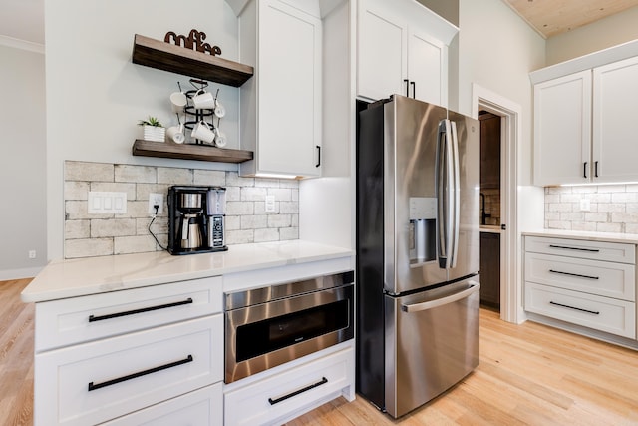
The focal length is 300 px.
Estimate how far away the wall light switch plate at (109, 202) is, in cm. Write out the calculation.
Edge pixels: (87, 202), (126, 202)
Actual size ≈ 20.6 cm
Size in the image = 126 - 87 = 39 px
Depth = focal length · actual size / size in the image = 300 · 20.6 / 39 = 158.5 cm
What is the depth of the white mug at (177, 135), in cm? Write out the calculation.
Edge pixels: (178, 124), (178, 144)
Actual size ≈ 10.3 cm
Size in the image = 144 - 124 = 20 px
Depth = focal length · actual size / size in the image = 300 · 10.3 / 20 = 154.5 cm
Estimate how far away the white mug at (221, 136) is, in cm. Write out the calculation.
Edge pixels: (218, 128), (219, 147)
Actual size ≈ 11.1 cm
Size in the image = √((219 - 218)² + (147 - 128)²) = 19 px
Depth = focal length · actual size / size in the image = 300 · 11.1 / 19 = 175.3 cm
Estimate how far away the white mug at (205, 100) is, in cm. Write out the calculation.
Edge pixels: (192, 99), (214, 99)
Actual size ≈ 12.7 cm
Size in the image = 214 - 192 = 22 px
Depth = focal length · actual size / size in the image = 300 · 12.7 / 22 = 173.2 cm
